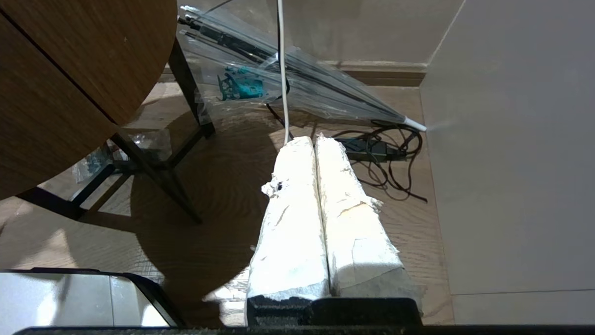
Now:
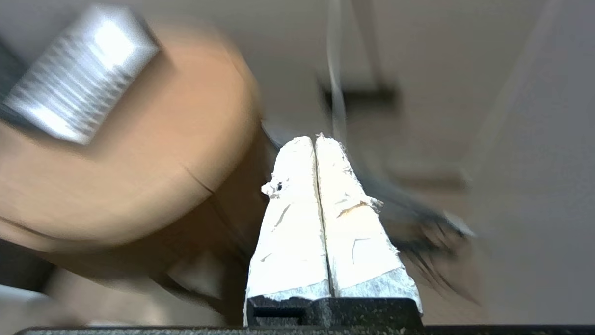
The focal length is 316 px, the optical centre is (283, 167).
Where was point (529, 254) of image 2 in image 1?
[498, 141]
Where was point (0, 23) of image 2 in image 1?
out of view
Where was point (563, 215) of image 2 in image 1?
[558, 86]
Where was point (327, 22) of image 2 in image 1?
out of view
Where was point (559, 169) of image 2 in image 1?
[566, 24]
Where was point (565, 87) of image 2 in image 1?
out of view
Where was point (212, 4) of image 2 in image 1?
out of view
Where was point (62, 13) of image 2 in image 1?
out of view
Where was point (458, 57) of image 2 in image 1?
out of view
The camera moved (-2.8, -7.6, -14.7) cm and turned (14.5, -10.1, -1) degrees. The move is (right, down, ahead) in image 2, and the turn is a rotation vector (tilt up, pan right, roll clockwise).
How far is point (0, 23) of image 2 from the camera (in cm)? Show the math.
In image 1: out of view, so can't triangulate
Depth ≈ 70.5 cm
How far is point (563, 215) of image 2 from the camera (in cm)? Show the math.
In image 1: (558, 86)
Lens distortion: too large to triangulate
Depth ≈ 47.1 cm
